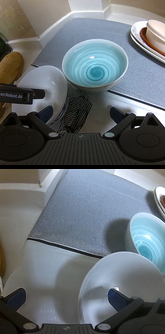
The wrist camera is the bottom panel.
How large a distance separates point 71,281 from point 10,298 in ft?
0.308

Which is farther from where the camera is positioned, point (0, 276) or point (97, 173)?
point (97, 173)

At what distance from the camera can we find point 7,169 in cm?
15.4

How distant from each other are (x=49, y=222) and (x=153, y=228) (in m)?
0.198

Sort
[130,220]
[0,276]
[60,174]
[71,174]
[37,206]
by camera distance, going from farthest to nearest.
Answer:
1. [71,174]
2. [60,174]
3. [37,206]
4. [130,220]
5. [0,276]

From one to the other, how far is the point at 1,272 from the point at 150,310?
0.601 ft

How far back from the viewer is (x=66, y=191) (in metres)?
0.249

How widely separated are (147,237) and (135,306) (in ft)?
0.621

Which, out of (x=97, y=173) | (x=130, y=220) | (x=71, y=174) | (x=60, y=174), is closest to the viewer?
(x=130, y=220)

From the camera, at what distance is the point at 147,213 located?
20.6cm

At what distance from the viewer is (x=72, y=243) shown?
20.2cm

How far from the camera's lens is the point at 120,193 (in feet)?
0.985

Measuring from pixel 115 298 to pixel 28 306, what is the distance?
0.351ft

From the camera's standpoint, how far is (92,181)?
29.3cm

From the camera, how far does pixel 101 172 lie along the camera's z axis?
32.3 cm

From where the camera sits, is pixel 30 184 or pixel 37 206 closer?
pixel 30 184

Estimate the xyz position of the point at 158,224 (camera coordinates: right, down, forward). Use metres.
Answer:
(0.150, -0.055, 0.212)

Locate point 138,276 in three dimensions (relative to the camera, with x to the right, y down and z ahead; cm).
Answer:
(7.4, 3.1, 15.3)

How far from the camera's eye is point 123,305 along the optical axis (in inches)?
4.08

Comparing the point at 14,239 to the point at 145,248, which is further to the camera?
the point at 145,248

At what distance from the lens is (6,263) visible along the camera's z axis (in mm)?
170

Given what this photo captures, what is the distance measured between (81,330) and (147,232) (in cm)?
23.0

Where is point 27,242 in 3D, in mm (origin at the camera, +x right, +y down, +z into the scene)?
(-86, -14, 184)
